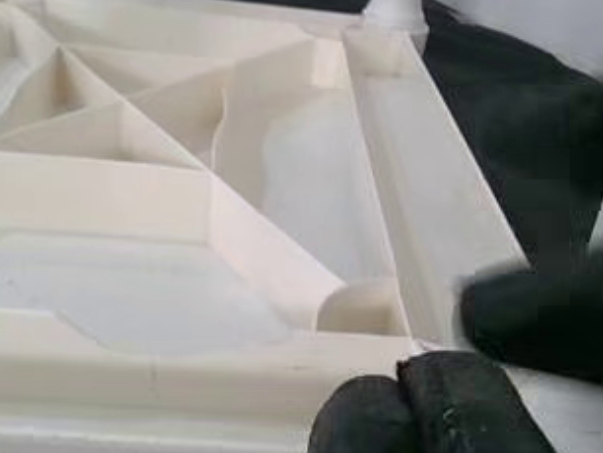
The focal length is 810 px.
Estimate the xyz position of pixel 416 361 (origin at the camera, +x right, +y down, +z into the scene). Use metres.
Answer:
(0.012, 0.015, 0.085)

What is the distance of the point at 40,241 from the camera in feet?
0.924

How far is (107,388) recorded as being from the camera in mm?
172

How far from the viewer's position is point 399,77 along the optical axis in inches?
18.17

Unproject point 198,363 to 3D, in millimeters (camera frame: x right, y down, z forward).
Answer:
(-22, 30, 170)

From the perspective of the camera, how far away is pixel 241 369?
170mm

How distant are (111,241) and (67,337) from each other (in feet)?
0.385

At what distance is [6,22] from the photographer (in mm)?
462

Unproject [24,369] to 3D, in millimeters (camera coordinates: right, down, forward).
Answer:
(-58, 31, 172)

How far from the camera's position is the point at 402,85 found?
0.442 m

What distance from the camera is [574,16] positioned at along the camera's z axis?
0.670 m

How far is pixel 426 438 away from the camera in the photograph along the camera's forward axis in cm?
7.1

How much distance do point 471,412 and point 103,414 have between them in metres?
0.120

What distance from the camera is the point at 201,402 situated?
0.173 metres
